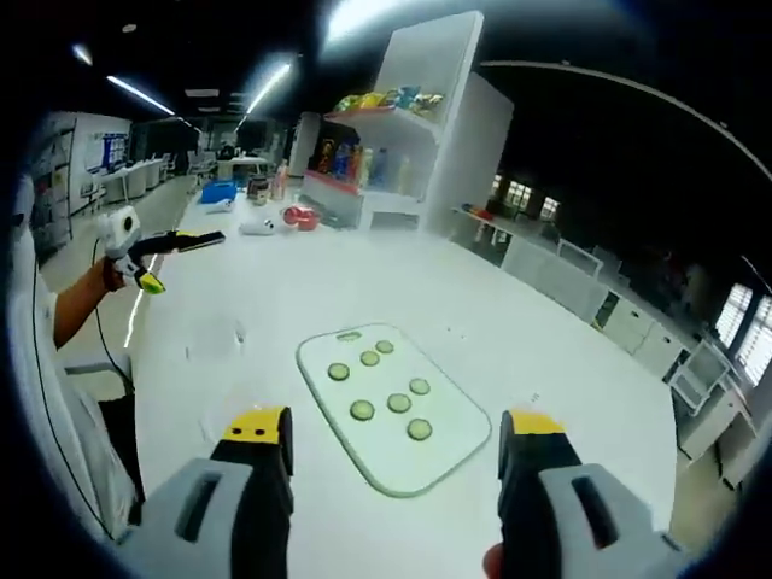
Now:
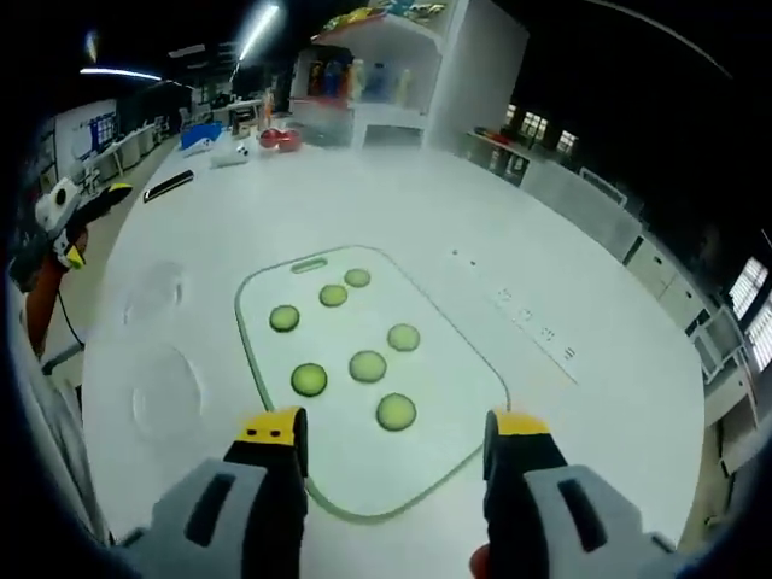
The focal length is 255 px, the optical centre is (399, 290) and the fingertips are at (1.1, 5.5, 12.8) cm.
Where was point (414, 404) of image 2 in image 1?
[430, 425]
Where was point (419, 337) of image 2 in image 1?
[429, 386]
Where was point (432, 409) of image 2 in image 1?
[441, 428]
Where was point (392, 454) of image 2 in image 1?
[419, 453]
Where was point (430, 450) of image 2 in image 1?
[443, 451]
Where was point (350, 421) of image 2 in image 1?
[390, 434]
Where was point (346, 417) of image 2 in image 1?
[388, 432]
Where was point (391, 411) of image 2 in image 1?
[416, 429]
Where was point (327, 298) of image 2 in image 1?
[366, 360]
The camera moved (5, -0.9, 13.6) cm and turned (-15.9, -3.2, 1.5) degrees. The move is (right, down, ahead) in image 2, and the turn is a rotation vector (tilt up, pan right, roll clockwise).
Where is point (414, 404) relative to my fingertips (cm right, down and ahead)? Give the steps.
Same point in image 1: (430, 425)
Lens distortion: too large to triangulate
Depth by eye ≈ 20.0 cm
Right of the camera ≈ 1.2 cm
Down from the camera ≈ 9.7 cm
Offset = (right, down, depth) - fingertips = (1.2, 9.7, 20.0) - (1.1, 5.5, 12.8) = (0.1, 4.2, 7.2) cm
Is that point where the fingertips would close? no
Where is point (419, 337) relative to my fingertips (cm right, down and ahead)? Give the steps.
Same point in image 1: (429, 386)
Lens distortion: too large to triangulate
Depth by eye ≈ 25.3 cm
Right of the camera = (x - centre x) * depth / focal length = (419 - 399) * 25.3 / 255 = 2.0 cm
Down from the camera = (y - centre y) * depth / focal length = (337 - 290) * 25.3 / 255 = 4.7 cm
Offset = (right, down, depth) - fingertips = (2.0, 4.7, 25.3) - (1.1, 5.5, 12.8) = (0.9, -0.8, 12.5) cm
Is that point where the fingertips would close? no
